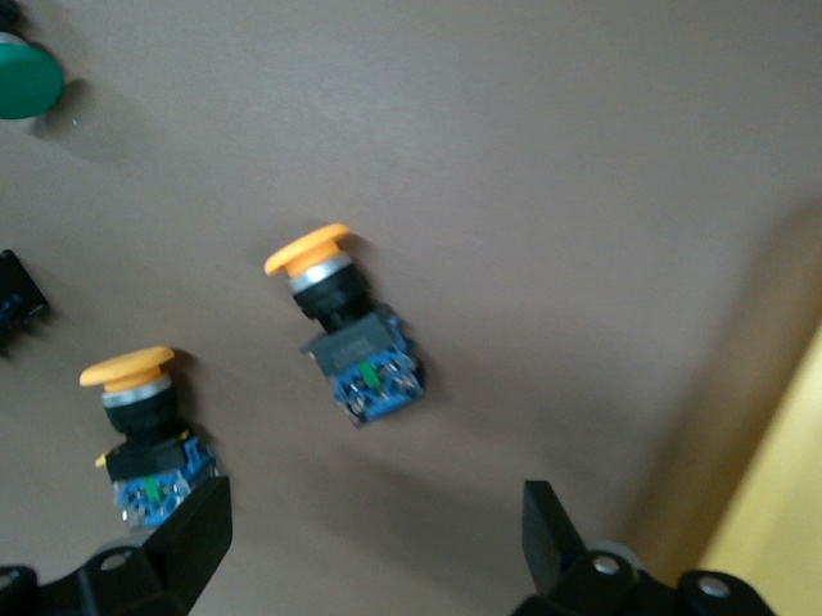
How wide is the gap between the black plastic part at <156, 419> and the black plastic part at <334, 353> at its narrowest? approx. 3 in
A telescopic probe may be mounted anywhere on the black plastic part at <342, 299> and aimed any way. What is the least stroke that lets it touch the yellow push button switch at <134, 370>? approx. 3 in
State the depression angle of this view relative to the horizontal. approx. 81°
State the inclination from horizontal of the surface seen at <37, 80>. approx. 81°
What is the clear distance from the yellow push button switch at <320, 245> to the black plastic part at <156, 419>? approx. 3 in
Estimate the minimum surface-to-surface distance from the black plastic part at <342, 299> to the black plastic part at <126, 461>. approx. 3 in
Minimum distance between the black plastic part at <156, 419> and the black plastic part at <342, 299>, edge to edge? approx. 3 in
